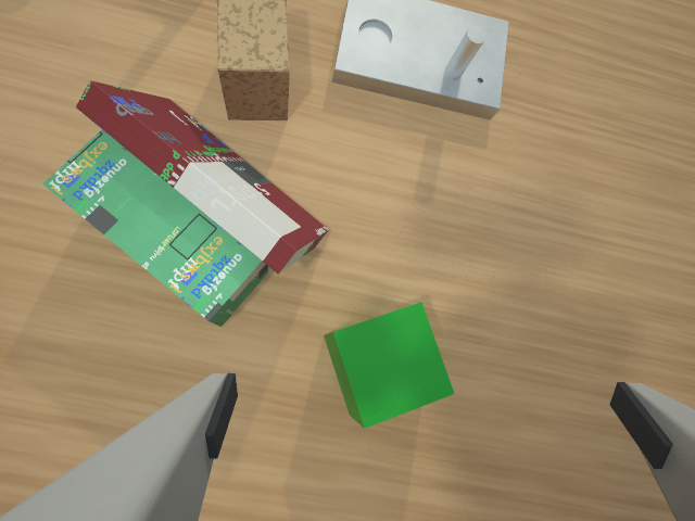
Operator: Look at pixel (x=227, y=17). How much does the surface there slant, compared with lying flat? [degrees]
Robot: 0°
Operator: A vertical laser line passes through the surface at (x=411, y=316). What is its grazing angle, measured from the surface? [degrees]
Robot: 90°
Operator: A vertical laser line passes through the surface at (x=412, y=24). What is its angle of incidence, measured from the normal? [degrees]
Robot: 0°
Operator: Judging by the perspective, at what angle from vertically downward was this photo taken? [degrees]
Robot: 14°
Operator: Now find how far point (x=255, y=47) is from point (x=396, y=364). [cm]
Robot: 21.1 centimeters
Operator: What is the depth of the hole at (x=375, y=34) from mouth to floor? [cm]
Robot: 0.3 centimeters
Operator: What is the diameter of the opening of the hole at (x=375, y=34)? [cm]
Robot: 2.6 centimeters
